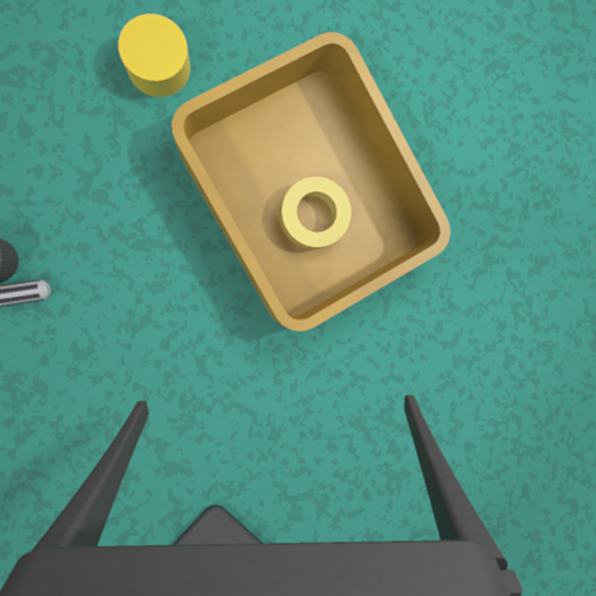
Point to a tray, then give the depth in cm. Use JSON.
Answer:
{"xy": [294, 143], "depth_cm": 39.8}

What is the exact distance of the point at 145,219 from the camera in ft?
1.259

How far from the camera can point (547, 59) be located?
0.434m

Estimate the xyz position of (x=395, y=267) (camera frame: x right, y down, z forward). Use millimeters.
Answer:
(72, -22, 364)

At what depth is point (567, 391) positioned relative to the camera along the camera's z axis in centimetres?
43.8

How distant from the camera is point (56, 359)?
375 millimetres

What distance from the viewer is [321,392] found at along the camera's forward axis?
405 mm

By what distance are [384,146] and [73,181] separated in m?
0.241

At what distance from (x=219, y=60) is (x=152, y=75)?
6.3 centimetres

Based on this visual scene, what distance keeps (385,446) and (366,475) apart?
0.029m

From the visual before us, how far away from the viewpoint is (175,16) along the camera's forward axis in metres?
0.387

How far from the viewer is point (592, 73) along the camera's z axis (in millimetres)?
440

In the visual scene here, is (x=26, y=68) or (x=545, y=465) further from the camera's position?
(x=545, y=465)

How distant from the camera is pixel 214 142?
15.29 inches

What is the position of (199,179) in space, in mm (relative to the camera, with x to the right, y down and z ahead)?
(-69, -83, 343)

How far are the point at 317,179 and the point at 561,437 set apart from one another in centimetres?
31.3

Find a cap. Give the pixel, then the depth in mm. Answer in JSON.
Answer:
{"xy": [154, 54], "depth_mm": 356}

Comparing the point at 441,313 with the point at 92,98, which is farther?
the point at 441,313
